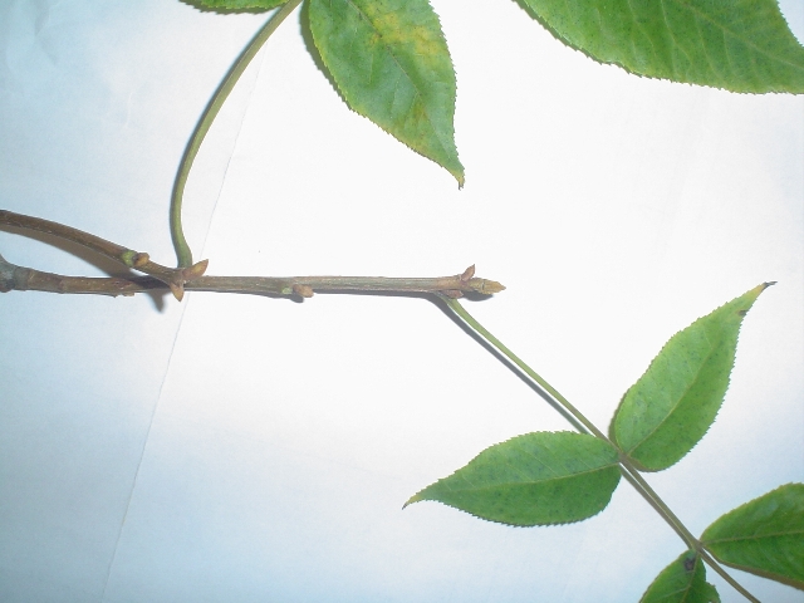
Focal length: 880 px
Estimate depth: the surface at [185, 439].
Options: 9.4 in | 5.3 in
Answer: 9.4 in
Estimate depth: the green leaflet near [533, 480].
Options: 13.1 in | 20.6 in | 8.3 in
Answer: 8.3 in
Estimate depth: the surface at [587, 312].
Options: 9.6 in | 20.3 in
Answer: 9.6 in
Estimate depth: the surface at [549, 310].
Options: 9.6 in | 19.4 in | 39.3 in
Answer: 9.6 in
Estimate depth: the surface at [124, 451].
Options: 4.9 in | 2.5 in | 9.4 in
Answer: 9.4 in
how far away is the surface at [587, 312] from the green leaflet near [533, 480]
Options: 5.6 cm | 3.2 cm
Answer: 5.6 cm
